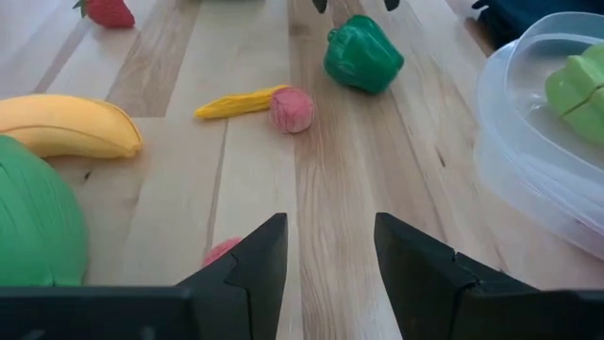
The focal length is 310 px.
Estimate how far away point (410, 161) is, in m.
0.195
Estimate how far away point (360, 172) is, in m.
0.188
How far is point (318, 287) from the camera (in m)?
0.145
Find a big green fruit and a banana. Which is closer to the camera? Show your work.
Big green fruit: at (38, 227), depth ≈ 12.0 cm
Banana: at (65, 127), depth ≈ 16.3 cm
Comparison: 12.0 < 16.3
Answer: big green fruit
